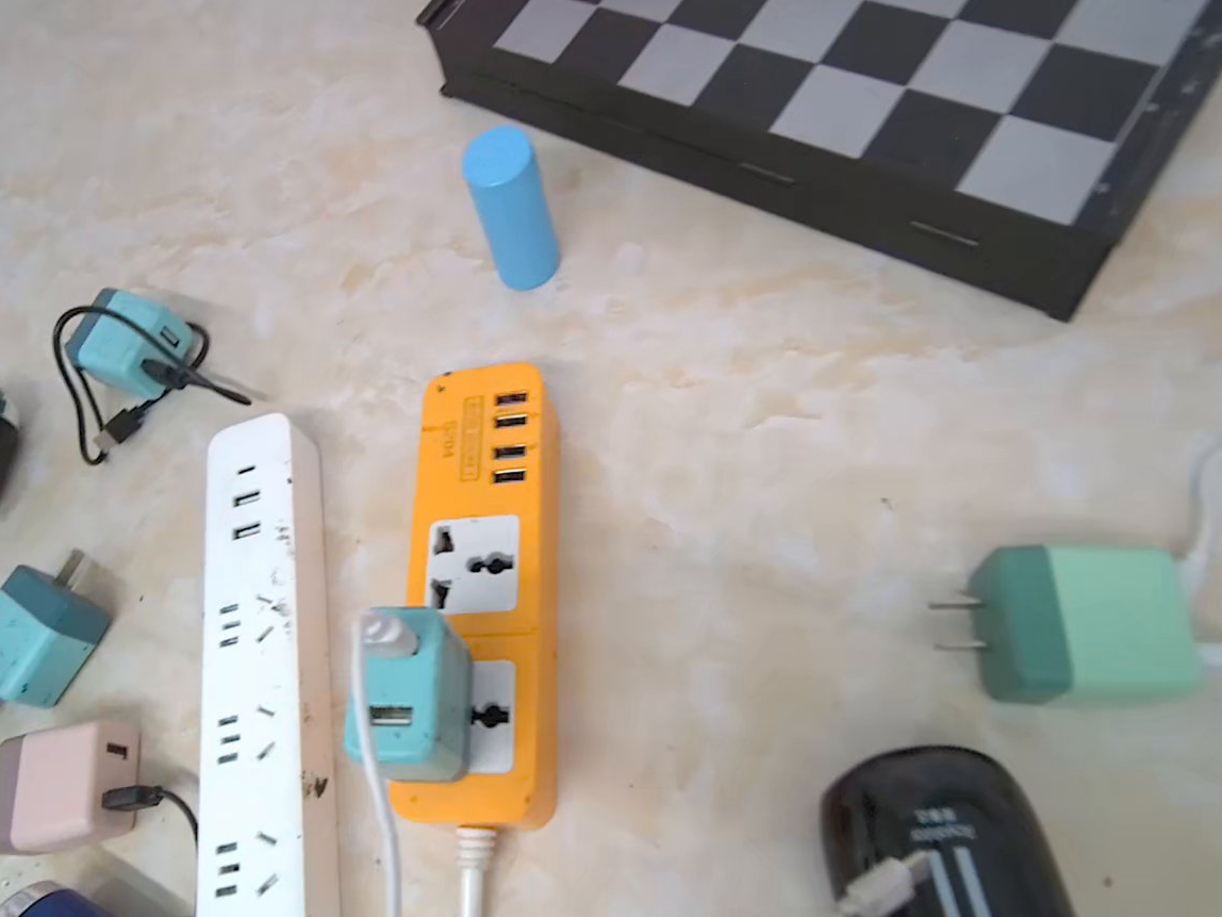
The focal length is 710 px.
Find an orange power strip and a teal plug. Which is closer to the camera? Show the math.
Orange power strip: pixel (486, 504), depth: about 26.1 cm
Teal plug: pixel (415, 677), depth: about 19.4 cm
Depths: 19.4 < 26.1
Answer: teal plug
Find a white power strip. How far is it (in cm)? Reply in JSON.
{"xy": [266, 748], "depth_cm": 25.6}
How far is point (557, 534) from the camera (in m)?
0.279
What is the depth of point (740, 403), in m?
0.286
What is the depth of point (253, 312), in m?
0.373
